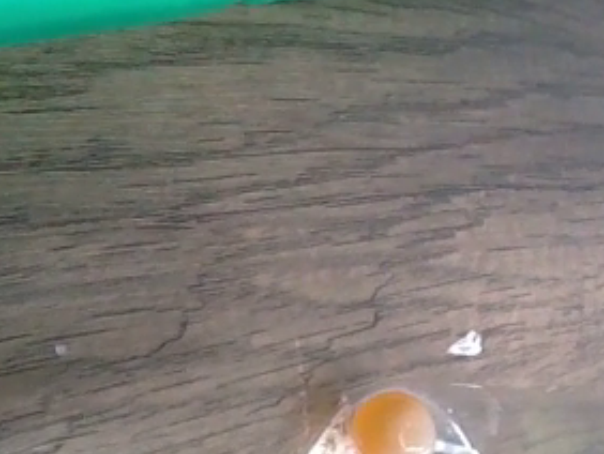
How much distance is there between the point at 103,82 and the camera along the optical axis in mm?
130

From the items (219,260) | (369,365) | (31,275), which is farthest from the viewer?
(369,365)

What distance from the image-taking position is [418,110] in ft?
0.586

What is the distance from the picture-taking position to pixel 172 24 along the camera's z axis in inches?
5.49

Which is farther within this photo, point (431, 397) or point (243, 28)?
point (431, 397)

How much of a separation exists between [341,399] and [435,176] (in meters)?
0.052

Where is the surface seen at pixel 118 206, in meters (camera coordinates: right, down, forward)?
(-0.029, -0.003, 0.130)

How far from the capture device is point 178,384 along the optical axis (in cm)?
13.5

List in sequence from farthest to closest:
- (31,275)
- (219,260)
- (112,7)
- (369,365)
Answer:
(369,365) → (219,260) → (31,275) → (112,7)

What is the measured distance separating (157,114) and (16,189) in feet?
0.092

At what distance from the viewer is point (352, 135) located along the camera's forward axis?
166 millimetres

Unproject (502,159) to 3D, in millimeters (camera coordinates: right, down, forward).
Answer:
(43, -15, 196)

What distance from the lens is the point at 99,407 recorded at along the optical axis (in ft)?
0.410

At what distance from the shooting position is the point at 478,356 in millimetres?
187

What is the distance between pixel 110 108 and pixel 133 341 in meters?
0.037

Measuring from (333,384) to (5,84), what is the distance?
0.263 ft

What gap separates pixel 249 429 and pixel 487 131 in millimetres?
89

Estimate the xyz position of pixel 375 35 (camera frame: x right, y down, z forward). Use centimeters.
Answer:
(1.4, -3.7, 17.2)

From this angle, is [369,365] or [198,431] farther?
[369,365]

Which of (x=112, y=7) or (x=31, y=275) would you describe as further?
(x=31, y=275)

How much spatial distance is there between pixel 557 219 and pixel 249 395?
9.9 cm

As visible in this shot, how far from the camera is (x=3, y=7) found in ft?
0.280

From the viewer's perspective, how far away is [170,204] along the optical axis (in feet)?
0.448
